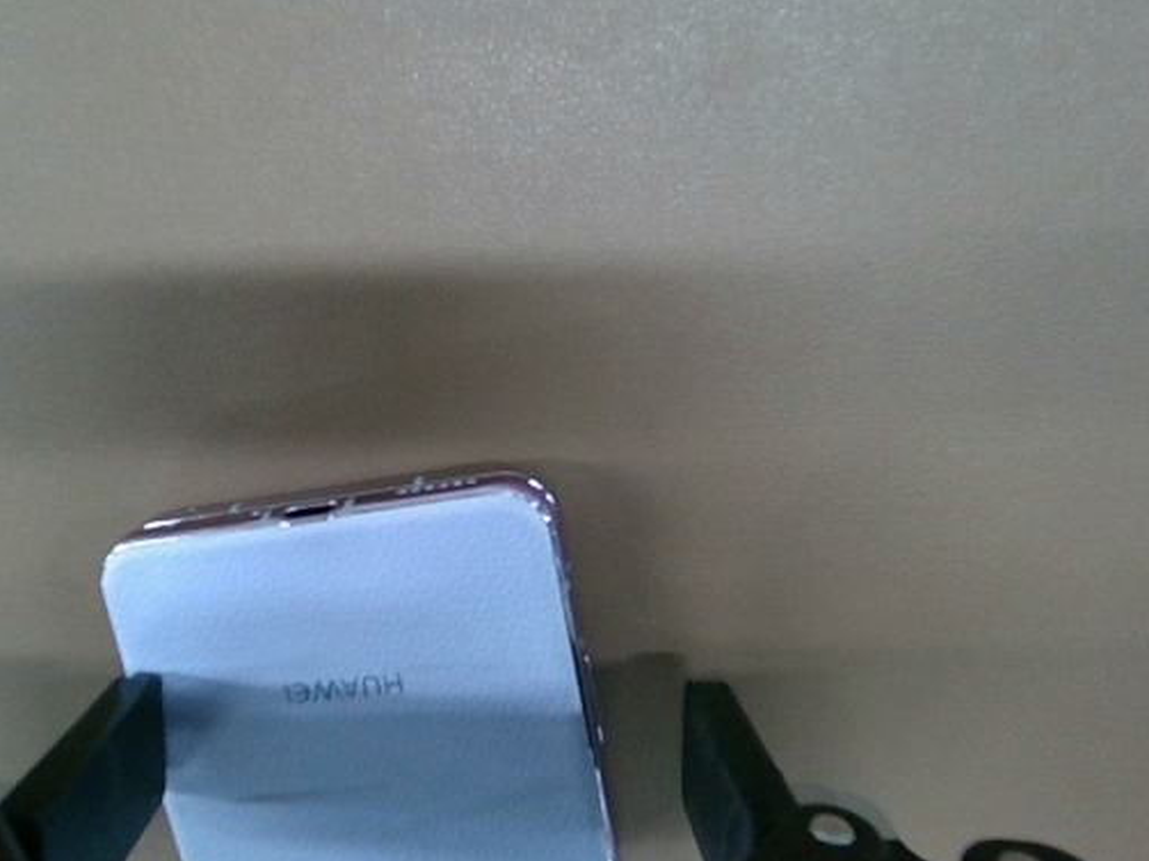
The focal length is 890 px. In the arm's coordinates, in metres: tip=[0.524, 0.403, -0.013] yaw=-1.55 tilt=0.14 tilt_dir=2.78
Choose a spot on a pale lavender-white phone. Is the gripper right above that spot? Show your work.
Pale lavender-white phone: at (364, 652)
Going straight down, the gripper lands at: (424, 700)
Error right in the picture ≈ -0.006 m
Error up in the picture ≈ 0.023 m
Picture right, in the arm's axes = (cos(yaw), sin(yaw)) = (cos(-1.55), sin(-1.55)) = (0.021, -1.000)
Picture up, in the arm's axes = (-sin(yaw), cos(yaw)) = (1.000, 0.021)
Move = error right × picture right + error up × picture up = -0.006 × (0.021, -1.000) + 0.023 × (1.000, 0.021) = (0.023, 0.006) m
Target = tip + move = (0.524, 0.403) + (0.023, 0.006) = (0.547, 0.409) m
Distance to move = √(0.023² + 0.006²) = 0.024 m
Lined up (within 0.02 m)? 0.024 ≥ 0.02, so no
